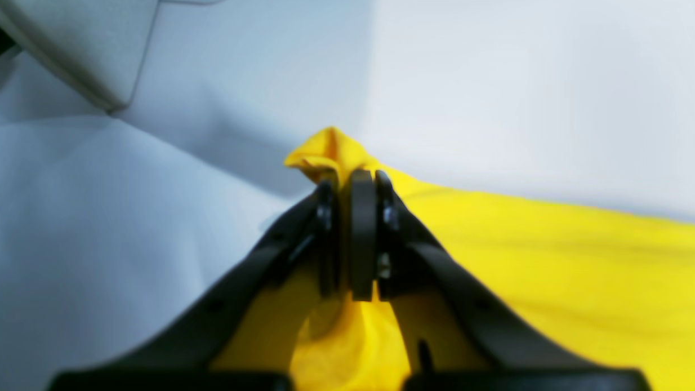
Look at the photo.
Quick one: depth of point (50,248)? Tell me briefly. Somewhere near 206 millimeters.
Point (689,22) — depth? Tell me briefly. Roughly 216 millimeters.
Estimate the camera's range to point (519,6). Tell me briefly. Looks like 230 millimeters.
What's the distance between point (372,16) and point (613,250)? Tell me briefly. I get 230 millimeters.
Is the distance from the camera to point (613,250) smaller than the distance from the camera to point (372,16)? Yes.
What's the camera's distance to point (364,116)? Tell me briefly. 218 millimeters, roughly.
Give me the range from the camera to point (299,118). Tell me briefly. Close to 221 millimeters.
